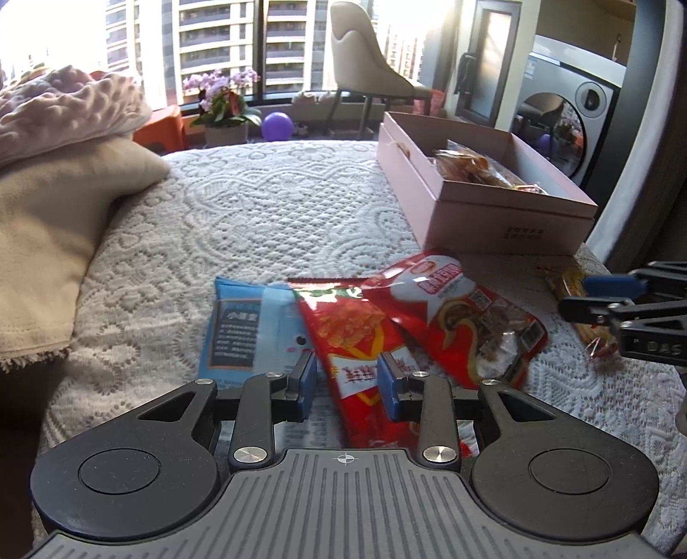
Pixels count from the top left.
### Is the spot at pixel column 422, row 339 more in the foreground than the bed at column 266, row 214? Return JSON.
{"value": true}

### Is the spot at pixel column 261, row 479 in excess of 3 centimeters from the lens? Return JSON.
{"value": true}

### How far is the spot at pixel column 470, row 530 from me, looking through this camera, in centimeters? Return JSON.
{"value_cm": 3.9}

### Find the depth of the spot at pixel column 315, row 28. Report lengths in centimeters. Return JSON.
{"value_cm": 166.7}

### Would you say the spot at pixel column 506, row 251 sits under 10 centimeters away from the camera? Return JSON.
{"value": false}

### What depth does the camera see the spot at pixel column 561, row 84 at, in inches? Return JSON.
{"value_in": 43.7}

